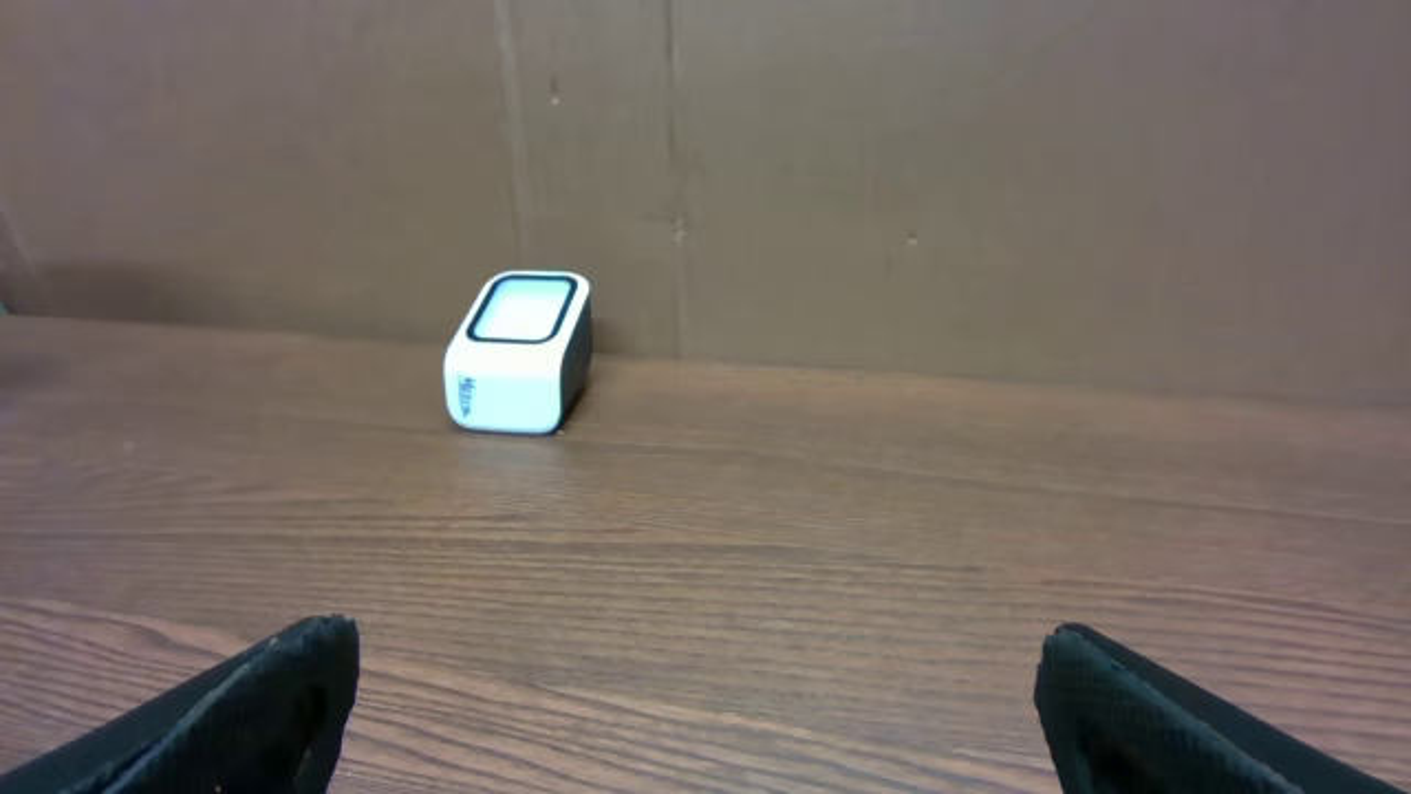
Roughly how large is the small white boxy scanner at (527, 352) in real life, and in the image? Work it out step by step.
Real span ≈ 11.1 cm
Edges: (446, 352), (591, 352)
Apparent span = 591 - 446 = 145 px
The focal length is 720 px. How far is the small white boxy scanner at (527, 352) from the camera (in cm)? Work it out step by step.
Depth = focal length · real span / apparent span = 720 · 11.1 / 145 = 55.1 cm
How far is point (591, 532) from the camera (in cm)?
42.0
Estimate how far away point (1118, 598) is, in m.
0.359
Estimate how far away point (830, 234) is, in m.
0.581
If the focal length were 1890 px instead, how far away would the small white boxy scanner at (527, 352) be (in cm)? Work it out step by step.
Depth = focal length · real span / apparent span = 1890 · 11.1 / 145 = 144.7 cm
